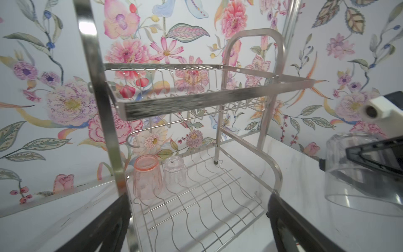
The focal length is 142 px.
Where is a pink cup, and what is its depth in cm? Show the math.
Location: (149, 176)
Edge pixels: (133, 179), (162, 178)
Size in pixels = √((162 - 133)² + (179 - 178)²) = 29 px
Physical size ≈ 6.7 cm
Distance from the camera = focal length · physical size / size in pixels = 142 · 6.7 / 29 = 32.8 cm
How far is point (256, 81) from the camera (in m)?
0.726
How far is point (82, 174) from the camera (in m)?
0.445
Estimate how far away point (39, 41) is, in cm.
31.3
